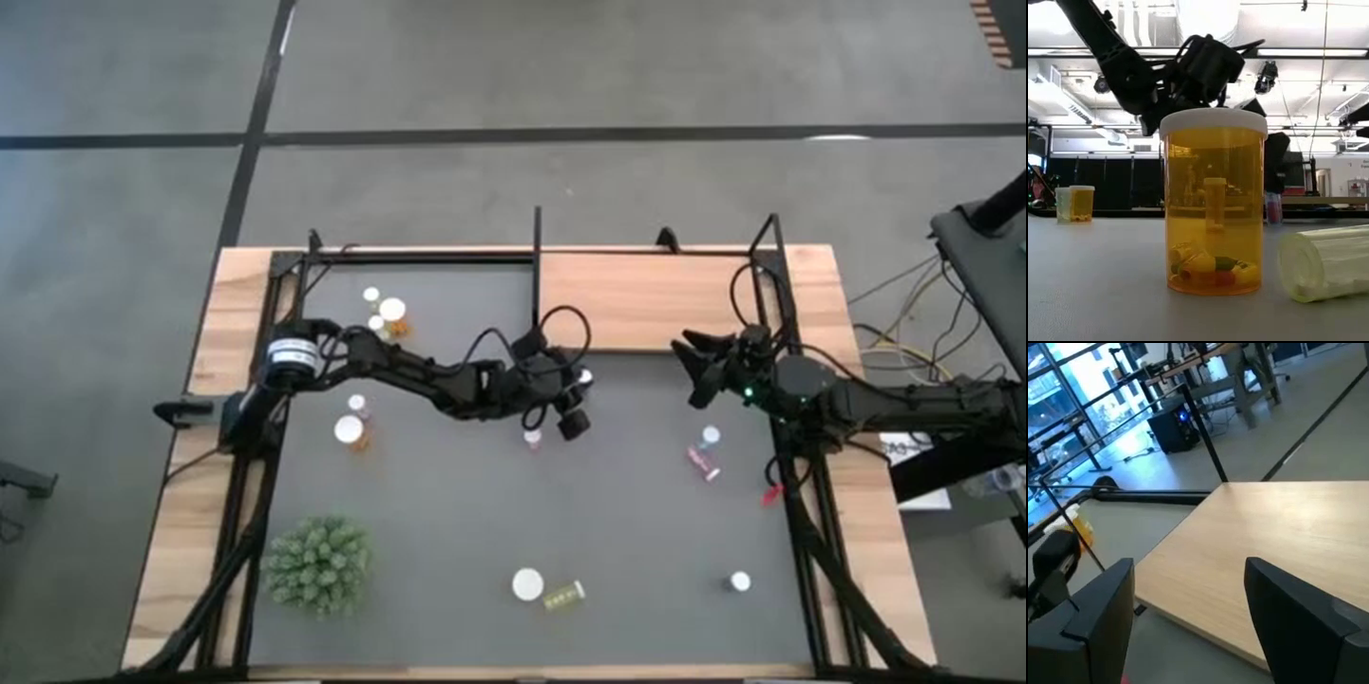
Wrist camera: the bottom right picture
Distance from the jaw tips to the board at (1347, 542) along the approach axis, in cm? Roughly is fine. Roughly 10 cm.
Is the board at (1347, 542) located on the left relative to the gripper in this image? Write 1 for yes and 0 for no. 0
